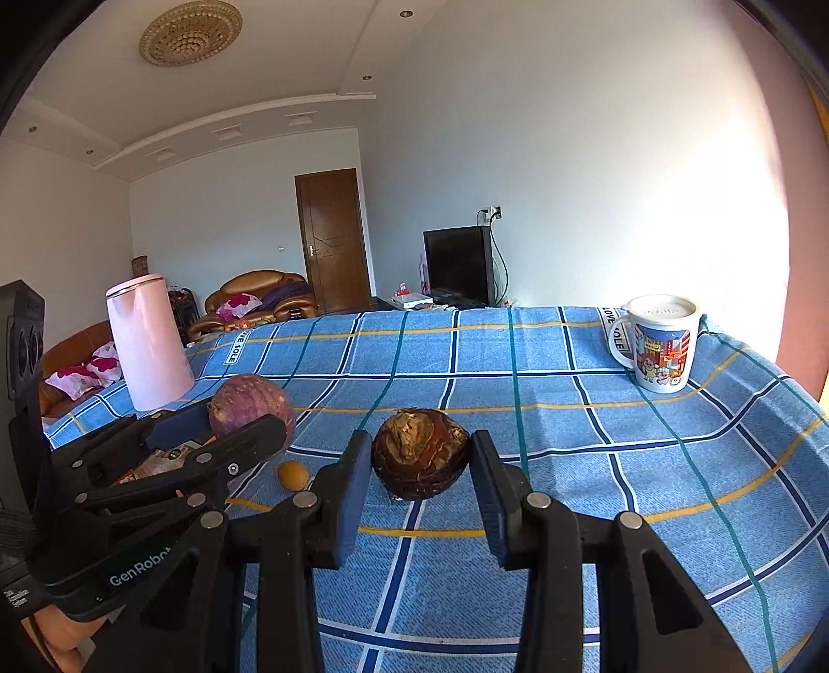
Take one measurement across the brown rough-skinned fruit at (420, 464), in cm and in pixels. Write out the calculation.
Real span ~ 3.5 cm
Endpoints: (420, 408), (420, 499)
Span in the image = 499 - 408 = 91 px
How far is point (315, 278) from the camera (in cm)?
417.8
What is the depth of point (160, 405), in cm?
39.7
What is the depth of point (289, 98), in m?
2.471
